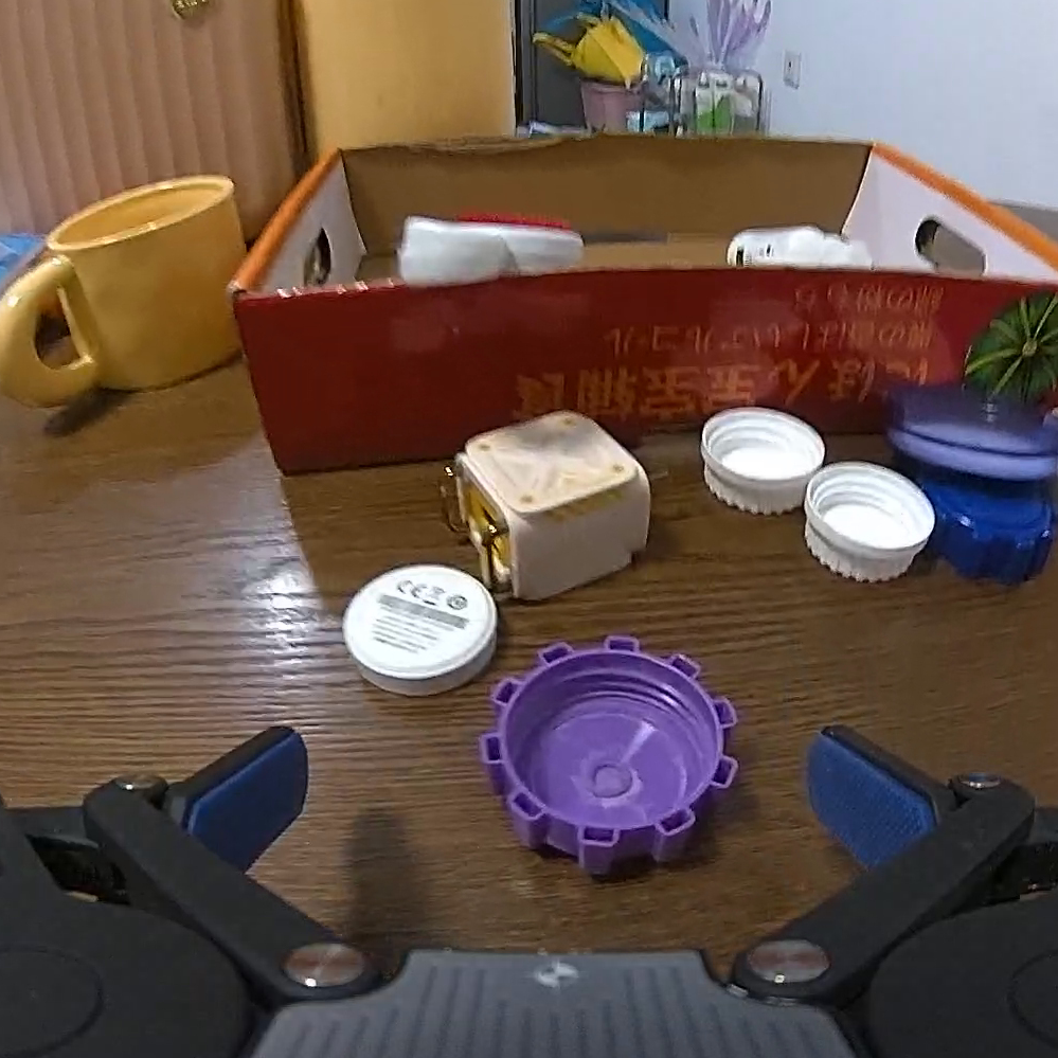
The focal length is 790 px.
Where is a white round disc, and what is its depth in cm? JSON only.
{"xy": [420, 628], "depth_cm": 20.4}
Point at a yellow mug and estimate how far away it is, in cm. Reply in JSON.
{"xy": [124, 305], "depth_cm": 30.1}
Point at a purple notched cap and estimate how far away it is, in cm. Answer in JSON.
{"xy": [608, 771], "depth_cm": 16.4}
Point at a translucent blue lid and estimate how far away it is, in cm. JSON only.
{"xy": [976, 434], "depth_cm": 23.3}
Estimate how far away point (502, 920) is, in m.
0.152
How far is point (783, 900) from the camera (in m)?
0.154
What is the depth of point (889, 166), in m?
0.407
